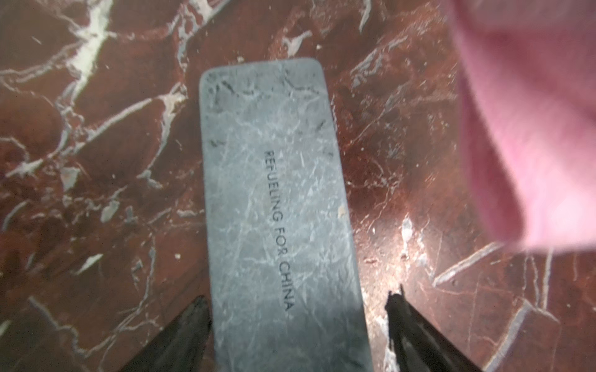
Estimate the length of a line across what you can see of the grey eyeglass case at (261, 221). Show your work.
Real span ~ 6.4 cm
Edge pixels: (206, 227), (349, 213)
Span in pixels = sqrt((349 - 206)**2 + (227 - 213)**2) = 144 px
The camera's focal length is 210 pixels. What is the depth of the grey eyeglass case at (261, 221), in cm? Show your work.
Distance from the camera = focal length * real span / span in pixels = 210 * 6.4 / 144 = 9.3 cm
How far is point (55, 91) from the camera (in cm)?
13.5
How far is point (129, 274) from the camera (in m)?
0.12
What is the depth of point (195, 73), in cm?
14.3
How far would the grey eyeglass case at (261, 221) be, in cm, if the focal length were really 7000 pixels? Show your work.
Distance from the camera = focal length * real span / span in pixels = 7000 * 6.4 / 144 = 311.1 cm
